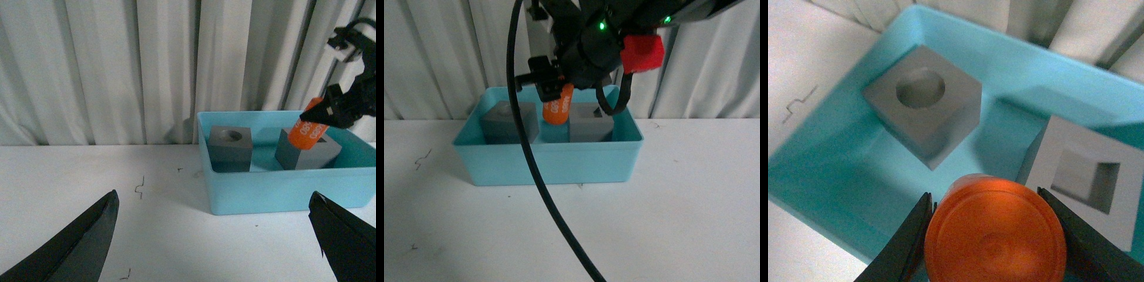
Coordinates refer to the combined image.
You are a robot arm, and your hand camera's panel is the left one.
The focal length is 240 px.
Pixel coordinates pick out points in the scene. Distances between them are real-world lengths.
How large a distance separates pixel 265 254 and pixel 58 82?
537mm

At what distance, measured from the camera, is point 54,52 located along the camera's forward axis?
488 millimetres

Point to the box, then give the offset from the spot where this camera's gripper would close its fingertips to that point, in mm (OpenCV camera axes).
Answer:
(276, 190), offset (140, 56, 291)

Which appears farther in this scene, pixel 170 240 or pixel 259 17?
pixel 259 17

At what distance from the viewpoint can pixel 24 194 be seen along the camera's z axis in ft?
1.555

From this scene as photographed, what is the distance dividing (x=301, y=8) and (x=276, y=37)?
0.066 m

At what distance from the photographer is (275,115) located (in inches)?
22.77

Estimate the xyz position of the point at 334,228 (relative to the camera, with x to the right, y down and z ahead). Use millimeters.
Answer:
(53, 30, 84)

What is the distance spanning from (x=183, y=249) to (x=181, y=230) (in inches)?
1.40

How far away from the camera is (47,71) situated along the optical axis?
50.4 cm

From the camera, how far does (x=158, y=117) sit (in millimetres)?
580

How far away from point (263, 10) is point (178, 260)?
1.617ft

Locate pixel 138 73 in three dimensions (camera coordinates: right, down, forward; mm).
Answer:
(-112, -162, 531)

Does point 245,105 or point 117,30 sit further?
point 245,105

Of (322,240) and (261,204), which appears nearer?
(322,240)

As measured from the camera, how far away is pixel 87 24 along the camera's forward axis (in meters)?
0.459

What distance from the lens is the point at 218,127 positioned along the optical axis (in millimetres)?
532

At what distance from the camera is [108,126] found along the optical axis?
0.598 meters
